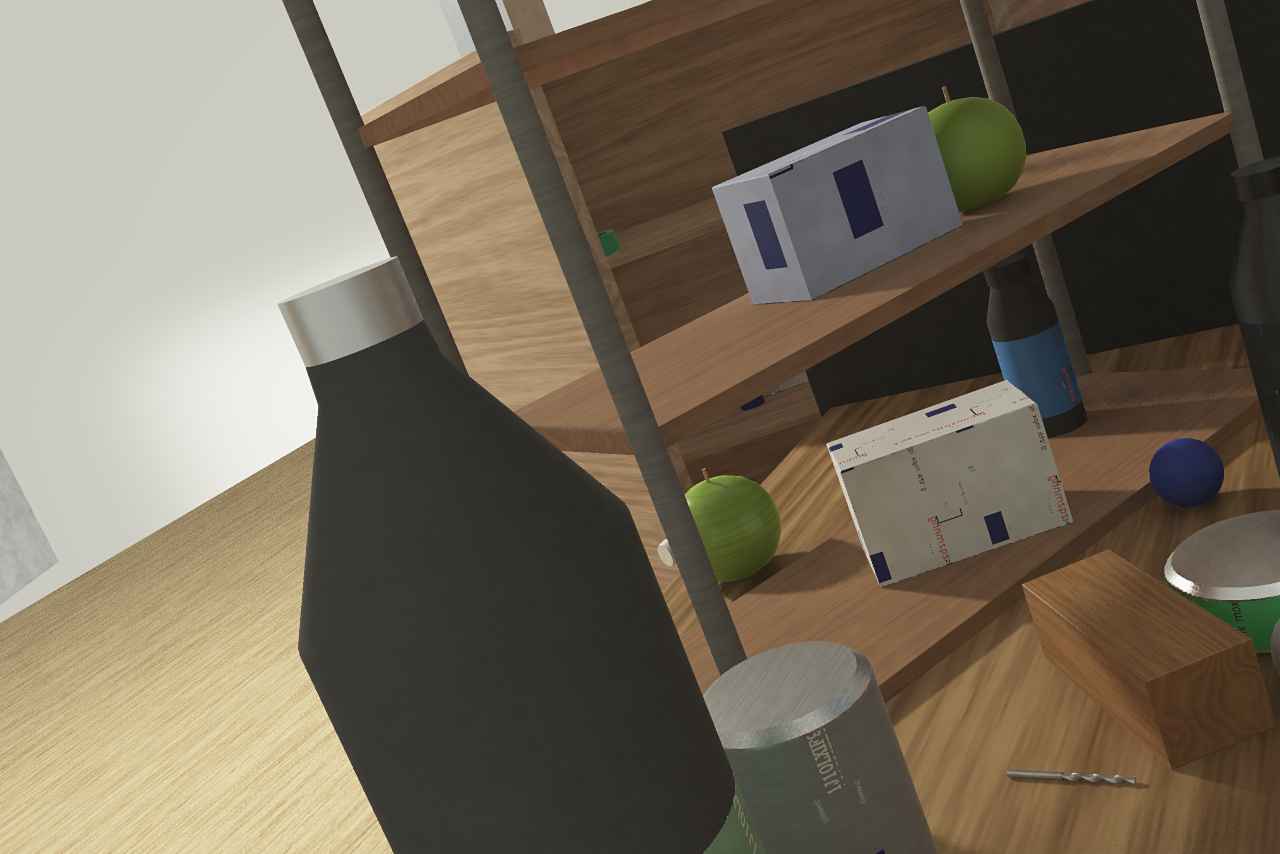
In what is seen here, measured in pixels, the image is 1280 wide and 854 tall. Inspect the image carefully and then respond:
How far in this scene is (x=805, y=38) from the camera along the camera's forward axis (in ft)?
5.663

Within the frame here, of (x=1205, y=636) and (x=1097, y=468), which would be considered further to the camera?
(x=1097, y=468)

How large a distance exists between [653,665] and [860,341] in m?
0.894

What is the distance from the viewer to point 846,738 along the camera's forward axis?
42.4cm

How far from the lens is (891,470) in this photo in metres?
0.747

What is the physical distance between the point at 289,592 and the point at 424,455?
3.608 metres

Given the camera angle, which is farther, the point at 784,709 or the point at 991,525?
the point at 991,525

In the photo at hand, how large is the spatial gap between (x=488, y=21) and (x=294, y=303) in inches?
10.84

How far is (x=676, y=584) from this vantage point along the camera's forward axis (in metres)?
0.923

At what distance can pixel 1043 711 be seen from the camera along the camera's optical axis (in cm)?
59.9

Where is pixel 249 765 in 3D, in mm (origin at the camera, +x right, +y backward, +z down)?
(-786, -2589, 681)

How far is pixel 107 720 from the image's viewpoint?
321.3 centimetres

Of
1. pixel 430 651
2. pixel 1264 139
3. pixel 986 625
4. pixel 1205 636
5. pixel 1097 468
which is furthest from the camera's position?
pixel 1264 139

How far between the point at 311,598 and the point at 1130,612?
0.401 meters

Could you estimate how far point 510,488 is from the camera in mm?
293

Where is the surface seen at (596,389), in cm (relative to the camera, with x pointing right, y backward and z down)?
(-2.4, -71.5, -2.1)

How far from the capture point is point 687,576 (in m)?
0.590
